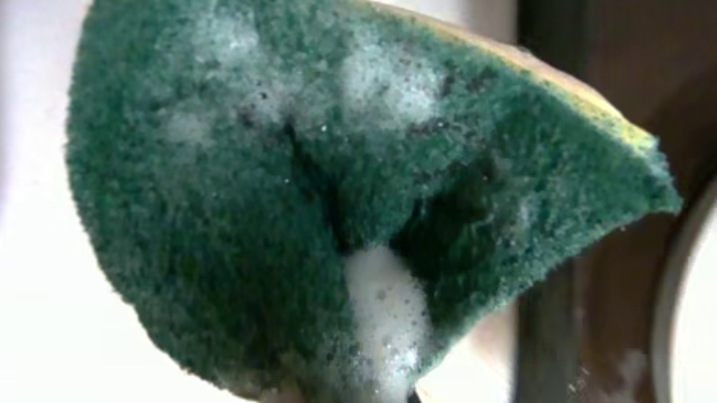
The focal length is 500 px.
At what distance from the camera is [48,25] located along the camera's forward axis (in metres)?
0.15

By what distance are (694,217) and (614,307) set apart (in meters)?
0.04

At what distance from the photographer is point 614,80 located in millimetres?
180

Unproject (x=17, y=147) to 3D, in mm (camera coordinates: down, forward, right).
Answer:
(-16, 146, -103)

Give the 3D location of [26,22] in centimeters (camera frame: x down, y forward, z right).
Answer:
(-5.4, 14.5, -10.1)

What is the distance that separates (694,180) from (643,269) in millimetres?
38

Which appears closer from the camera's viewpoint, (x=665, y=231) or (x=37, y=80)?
(x=37, y=80)

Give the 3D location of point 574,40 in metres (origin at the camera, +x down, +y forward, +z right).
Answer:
(-0.047, 0.144, 0.063)

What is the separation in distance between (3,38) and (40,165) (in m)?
0.04

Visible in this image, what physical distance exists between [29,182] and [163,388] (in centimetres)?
7.5

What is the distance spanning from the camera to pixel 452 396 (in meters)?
0.16

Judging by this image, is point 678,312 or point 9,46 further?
point 678,312

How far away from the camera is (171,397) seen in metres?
0.15

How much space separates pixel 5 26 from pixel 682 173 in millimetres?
234

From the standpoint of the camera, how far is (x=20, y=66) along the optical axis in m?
0.14

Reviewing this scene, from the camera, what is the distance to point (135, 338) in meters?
0.15

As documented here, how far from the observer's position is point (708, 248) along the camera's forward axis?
18.3 centimetres

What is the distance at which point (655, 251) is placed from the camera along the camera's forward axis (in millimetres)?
184

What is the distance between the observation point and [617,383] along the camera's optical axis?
18.3 cm
